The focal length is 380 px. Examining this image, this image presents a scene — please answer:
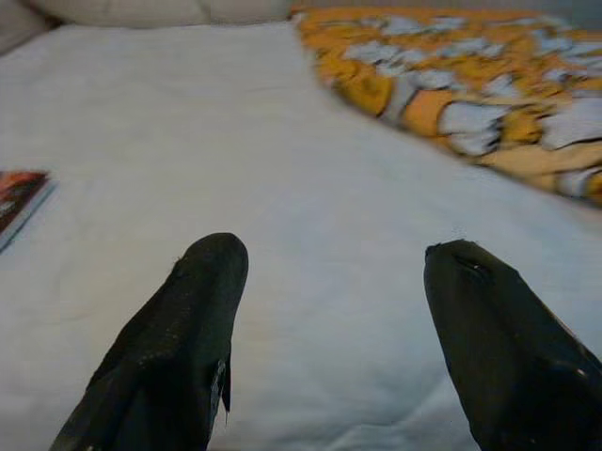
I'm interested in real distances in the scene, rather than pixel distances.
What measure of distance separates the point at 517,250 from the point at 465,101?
280 millimetres

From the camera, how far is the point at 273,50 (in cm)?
93.0

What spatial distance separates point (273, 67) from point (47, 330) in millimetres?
692

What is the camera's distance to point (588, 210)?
45.5cm

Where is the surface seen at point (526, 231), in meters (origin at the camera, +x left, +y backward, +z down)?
(-0.249, -0.434, 0.004)

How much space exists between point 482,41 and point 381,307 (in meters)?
0.931

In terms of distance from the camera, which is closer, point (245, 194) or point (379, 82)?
point (245, 194)

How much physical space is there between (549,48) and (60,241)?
1.118m

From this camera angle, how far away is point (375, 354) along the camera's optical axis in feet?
1.108

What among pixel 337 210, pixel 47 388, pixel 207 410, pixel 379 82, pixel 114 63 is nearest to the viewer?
pixel 207 410

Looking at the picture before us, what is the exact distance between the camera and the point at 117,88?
77.0 centimetres

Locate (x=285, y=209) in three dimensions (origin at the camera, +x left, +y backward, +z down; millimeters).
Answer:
(23, -460, -22)

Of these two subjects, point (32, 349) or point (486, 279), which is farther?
point (32, 349)

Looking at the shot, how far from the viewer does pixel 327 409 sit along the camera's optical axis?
32.5 centimetres

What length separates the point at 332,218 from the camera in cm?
44.9

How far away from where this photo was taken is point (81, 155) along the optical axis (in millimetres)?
551

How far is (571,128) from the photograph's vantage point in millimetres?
509

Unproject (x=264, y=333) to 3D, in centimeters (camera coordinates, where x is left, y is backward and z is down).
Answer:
(3.5, -34.2, 9.3)

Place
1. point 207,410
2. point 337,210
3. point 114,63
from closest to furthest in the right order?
point 207,410, point 337,210, point 114,63

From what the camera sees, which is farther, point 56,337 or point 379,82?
point 379,82

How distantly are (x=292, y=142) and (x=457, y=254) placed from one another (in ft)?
1.693

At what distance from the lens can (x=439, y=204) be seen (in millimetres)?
470

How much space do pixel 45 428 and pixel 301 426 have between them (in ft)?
0.665
